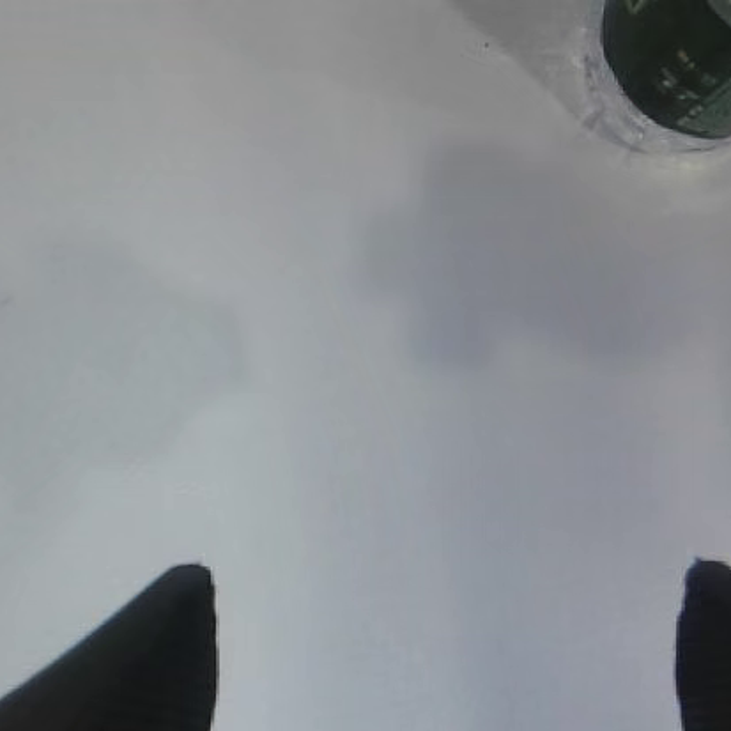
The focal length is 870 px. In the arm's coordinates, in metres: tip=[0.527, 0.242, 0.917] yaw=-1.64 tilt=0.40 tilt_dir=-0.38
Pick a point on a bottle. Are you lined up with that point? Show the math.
Bottle: pixel (701, 69)
Going straight down, the gripper lands at: (381, 515)
Error right in the picture ≈ 0.071 m
Error up in the picture ≈ 0.114 m
Picture right, in the arm's axes = (cos(yaw), sin(yaw)) = (cos(-1.64), sin(-1.64)) = (-0.069, -0.998)
Picture up, in the arm's axes = (-sin(yaw), cos(yaw)) = (0.998, -0.069)
Move = error right × picture right + error up × picture up = 0.071 × (-0.069, -0.998) + 0.114 × (0.998, -0.069) = (0.109, -0.079) m
Goal = tip + move = (0.527, 0.242) + (0.109, -0.079) = (0.636, 0.163) m
Length of the move = √(0.109² + (-0.079)²) = 0.135 m
Lined up (within 0.02 m)? 0.135 ≥ 0.02, so no
